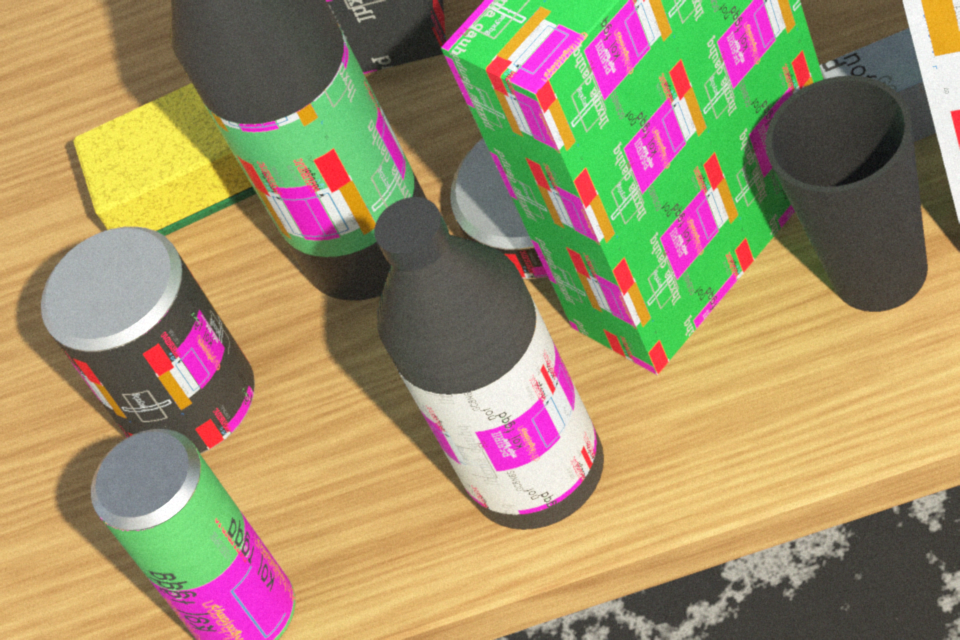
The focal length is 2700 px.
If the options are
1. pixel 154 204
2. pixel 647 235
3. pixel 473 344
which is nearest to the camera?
pixel 473 344

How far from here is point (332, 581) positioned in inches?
51.78

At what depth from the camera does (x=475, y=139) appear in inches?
57.11

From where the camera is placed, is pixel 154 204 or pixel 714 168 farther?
pixel 154 204

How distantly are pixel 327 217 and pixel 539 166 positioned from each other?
17.2 cm

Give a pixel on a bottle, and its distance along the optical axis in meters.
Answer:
[484, 371], 1.194 meters

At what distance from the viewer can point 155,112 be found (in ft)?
4.841

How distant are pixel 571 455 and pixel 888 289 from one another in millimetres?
173

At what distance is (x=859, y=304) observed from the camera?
130.9 cm

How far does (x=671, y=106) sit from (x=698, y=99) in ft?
0.066

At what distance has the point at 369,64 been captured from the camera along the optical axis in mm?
1495

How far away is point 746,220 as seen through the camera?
132.8 cm

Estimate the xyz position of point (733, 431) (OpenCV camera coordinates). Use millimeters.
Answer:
(122, 54, 1297)

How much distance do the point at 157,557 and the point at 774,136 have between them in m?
0.343

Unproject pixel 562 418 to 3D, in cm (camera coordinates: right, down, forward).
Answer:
(3.8, 4.6, 125.3)

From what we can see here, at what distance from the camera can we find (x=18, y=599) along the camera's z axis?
53.74 inches

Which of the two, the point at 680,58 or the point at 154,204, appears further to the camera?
the point at 154,204

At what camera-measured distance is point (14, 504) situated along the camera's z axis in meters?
1.401
